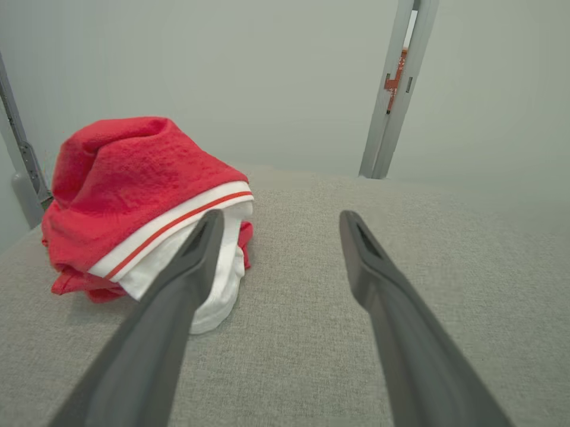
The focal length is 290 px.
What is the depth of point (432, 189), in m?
0.451
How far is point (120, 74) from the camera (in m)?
0.719
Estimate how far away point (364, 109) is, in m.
0.707
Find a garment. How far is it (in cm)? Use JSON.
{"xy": [131, 196], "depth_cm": 20.4}
